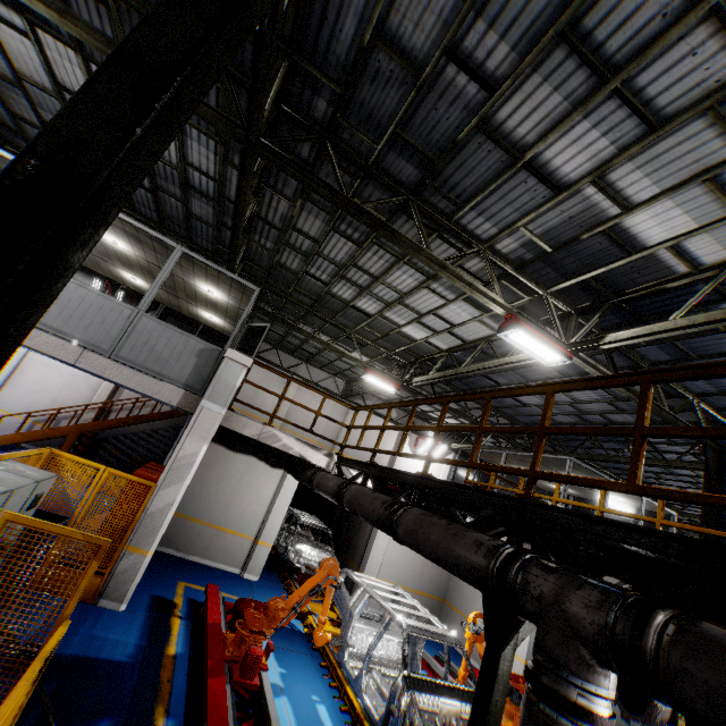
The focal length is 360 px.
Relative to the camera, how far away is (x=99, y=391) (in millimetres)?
17172

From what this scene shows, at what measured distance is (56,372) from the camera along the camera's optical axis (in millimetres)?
16797

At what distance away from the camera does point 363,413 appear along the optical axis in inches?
883

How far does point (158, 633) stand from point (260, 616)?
2.12 metres

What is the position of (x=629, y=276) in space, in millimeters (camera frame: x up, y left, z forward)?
(1689, -5178, 7066)

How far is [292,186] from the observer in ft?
27.2

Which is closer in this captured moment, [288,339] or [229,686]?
[229,686]

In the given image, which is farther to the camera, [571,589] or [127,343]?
[127,343]

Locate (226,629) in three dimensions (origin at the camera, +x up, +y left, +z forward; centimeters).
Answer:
(-520, 267, 709)

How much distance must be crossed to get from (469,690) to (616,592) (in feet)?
18.2

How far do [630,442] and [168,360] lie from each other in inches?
656

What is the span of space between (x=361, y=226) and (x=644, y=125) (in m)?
5.40

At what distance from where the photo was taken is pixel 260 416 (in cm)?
2002

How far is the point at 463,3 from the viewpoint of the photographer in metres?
4.30

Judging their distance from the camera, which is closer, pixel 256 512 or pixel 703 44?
pixel 703 44

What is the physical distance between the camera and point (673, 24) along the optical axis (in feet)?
12.6

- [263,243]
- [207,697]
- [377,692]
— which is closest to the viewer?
[207,697]

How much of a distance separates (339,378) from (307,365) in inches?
82.1

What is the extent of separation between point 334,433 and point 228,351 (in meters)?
14.0

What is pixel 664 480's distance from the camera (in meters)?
17.2

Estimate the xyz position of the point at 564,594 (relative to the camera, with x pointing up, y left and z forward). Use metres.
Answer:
(-1.61, -1.39, 2.51)

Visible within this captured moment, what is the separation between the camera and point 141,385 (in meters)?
7.79

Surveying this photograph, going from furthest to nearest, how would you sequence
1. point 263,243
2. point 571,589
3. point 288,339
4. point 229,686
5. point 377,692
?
point 288,339, point 263,243, point 377,692, point 229,686, point 571,589
